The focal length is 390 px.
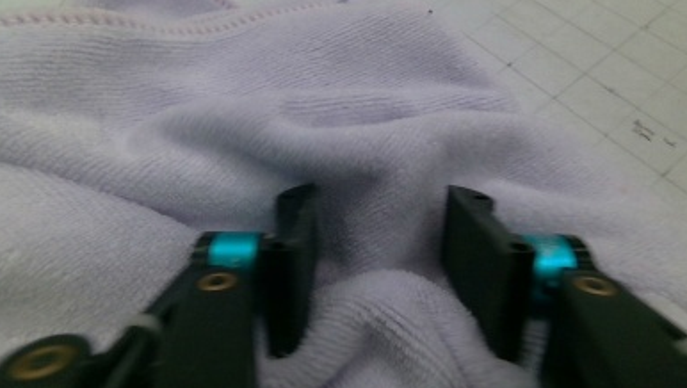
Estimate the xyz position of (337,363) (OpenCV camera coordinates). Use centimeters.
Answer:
(-0.1, 3.7, 8.3)

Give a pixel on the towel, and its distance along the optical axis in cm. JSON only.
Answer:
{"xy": [234, 120], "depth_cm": 9.5}

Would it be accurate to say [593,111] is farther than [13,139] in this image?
Yes

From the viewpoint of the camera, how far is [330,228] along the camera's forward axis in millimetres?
97

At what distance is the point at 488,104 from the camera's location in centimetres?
11.6

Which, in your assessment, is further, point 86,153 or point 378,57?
point 378,57

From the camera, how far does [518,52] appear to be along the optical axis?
168 millimetres

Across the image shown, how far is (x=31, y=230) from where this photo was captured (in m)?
0.084

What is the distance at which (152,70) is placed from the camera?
115mm

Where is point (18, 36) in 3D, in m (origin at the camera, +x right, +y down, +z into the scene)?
(-0.083, -0.040, 0.099)

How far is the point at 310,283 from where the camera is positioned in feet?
0.287

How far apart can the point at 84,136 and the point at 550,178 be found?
12.3cm

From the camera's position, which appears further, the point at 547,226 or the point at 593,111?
the point at 593,111

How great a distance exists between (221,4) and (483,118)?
0.142 metres

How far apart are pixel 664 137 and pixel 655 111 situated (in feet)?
0.041

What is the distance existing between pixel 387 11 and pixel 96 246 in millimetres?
103

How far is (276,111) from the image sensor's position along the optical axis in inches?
3.83

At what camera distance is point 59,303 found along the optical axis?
0.087 metres
